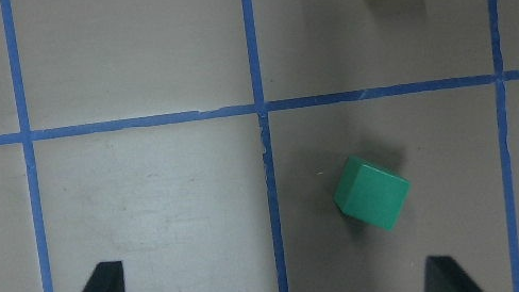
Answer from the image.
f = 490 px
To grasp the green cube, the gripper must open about 62 mm.
